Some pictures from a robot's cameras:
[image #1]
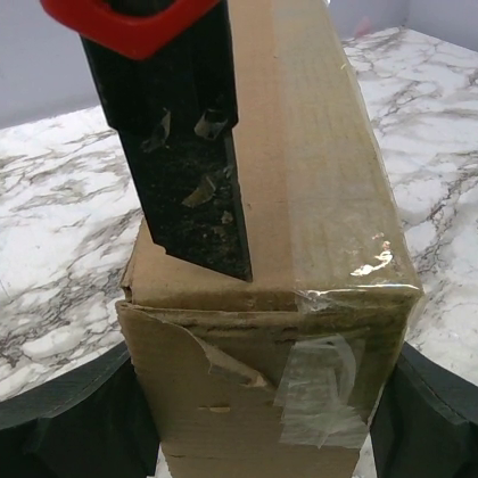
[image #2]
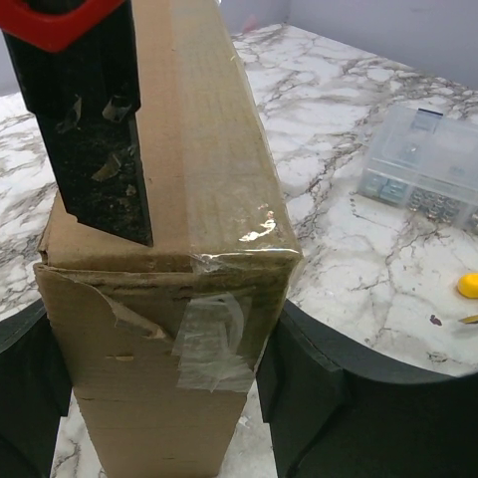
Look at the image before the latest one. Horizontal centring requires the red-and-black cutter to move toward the right.
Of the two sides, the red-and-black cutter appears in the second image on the left.
